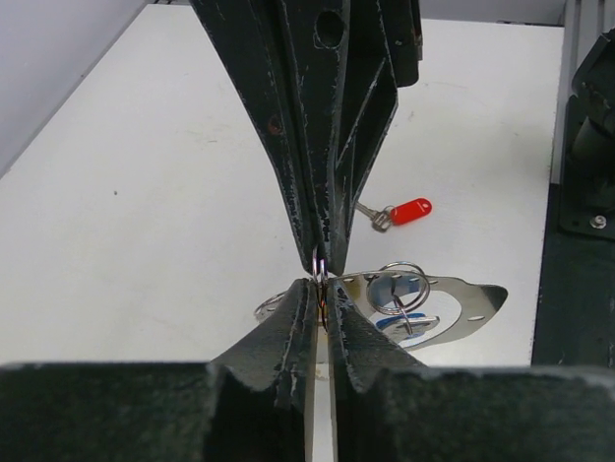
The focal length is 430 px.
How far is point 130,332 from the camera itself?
0.410m

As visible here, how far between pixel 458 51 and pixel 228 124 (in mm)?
312

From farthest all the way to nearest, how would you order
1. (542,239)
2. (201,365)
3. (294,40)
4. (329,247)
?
(542,239)
(329,247)
(294,40)
(201,365)

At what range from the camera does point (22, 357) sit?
412 millimetres

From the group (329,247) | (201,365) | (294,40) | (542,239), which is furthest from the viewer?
(542,239)

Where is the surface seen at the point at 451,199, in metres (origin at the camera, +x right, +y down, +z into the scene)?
(0.151, -0.033, 0.442)

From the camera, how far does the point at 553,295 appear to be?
375 millimetres

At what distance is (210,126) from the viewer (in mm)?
537

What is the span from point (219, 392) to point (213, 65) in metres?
0.630

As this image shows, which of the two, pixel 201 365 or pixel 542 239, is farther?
pixel 542 239

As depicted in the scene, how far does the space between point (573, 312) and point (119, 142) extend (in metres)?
0.538

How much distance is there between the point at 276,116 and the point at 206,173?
394 millimetres

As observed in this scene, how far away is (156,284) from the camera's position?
1.421 feet

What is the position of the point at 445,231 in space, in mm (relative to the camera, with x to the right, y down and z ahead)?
(139, 0, 424)

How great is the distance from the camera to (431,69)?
54.4cm

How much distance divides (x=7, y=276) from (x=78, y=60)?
0.376 metres

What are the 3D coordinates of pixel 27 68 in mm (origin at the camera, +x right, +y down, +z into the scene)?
(-408, -236, 638)

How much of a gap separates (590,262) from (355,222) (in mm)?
227

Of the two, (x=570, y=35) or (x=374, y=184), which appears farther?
(x=570, y=35)

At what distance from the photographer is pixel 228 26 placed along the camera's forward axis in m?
0.115

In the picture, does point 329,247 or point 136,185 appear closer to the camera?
point 329,247

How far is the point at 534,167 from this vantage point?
0.447m

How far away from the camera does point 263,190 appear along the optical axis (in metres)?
0.477
